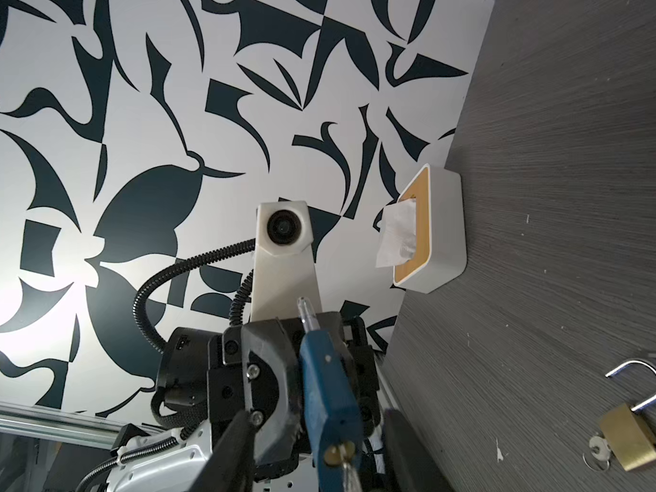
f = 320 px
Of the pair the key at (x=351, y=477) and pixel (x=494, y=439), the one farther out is pixel (x=494, y=439).
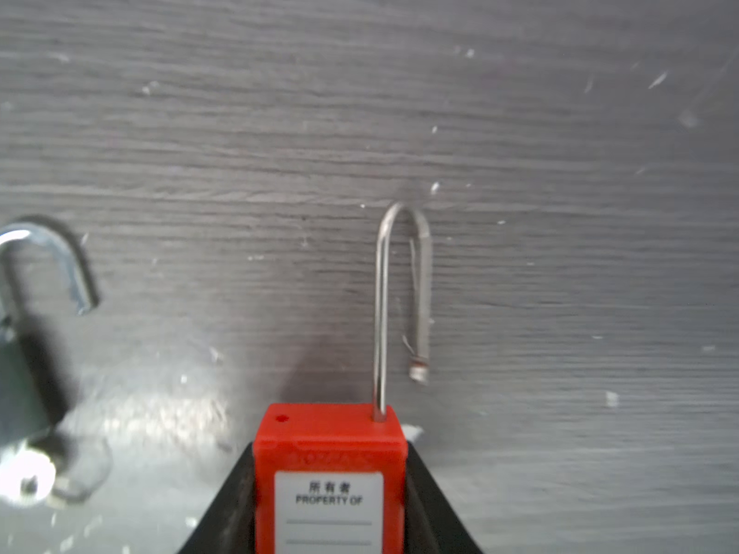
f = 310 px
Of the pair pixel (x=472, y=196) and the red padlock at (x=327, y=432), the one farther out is pixel (x=472, y=196).
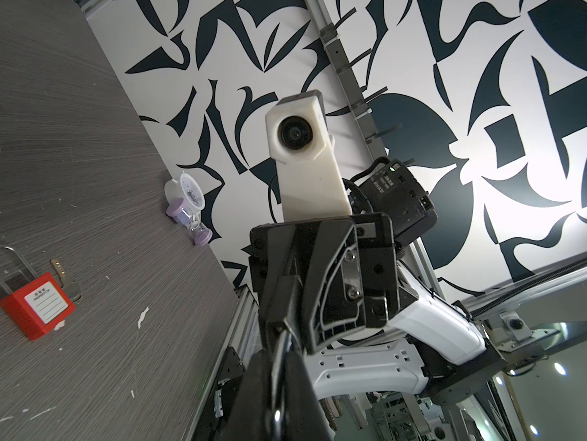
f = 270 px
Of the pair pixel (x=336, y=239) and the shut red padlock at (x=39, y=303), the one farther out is the shut red padlock at (x=39, y=303).
